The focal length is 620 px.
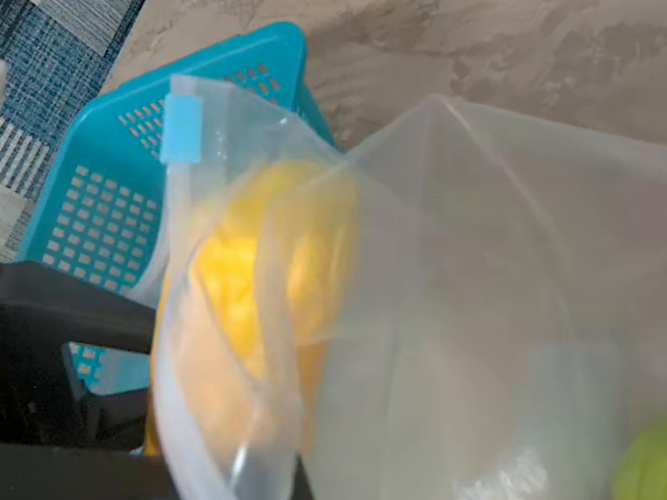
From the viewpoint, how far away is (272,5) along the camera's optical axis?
59.0 cm

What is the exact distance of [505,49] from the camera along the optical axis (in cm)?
40.6

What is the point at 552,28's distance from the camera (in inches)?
15.40

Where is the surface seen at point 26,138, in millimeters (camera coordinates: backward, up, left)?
(-763, 134, 398)

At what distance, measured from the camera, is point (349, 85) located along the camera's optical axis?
0.48 m

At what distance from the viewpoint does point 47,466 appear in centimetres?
13.6

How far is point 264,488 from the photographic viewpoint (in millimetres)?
87

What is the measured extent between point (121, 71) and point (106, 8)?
5.55 inches

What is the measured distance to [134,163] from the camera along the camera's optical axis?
0.53 meters

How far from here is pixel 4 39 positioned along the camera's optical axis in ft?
2.36

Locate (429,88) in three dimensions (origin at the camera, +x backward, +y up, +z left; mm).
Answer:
(-430, 106, -64)

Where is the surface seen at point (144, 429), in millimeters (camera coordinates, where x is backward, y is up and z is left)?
(-194, -49, 58)

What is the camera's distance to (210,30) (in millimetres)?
643

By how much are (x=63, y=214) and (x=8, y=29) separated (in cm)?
38.0

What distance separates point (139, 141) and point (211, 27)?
0.20m
